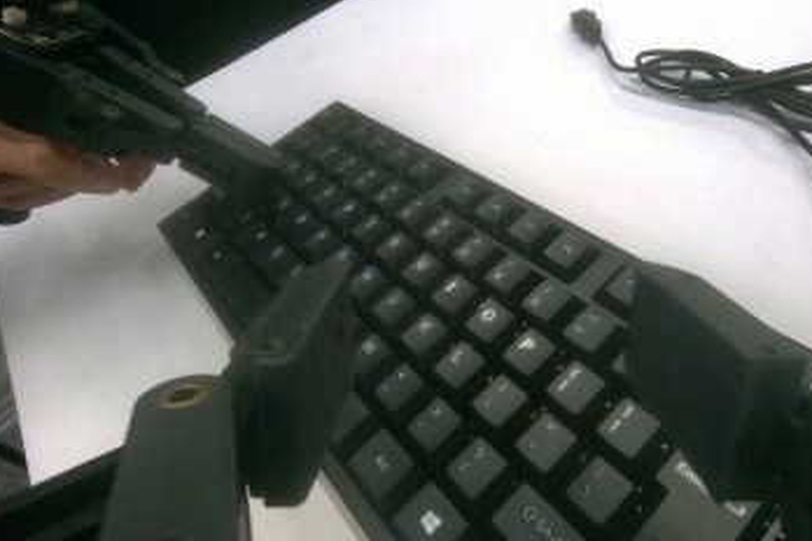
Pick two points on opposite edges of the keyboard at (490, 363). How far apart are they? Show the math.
True span ≈ 12.3 cm
Edges: (327, 476), (633, 266)
Span in the image = √((633 - 327)² + (476 - 266)²) = 371 px
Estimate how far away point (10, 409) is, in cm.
107.4
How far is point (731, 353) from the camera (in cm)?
7.1
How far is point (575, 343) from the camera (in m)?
0.163
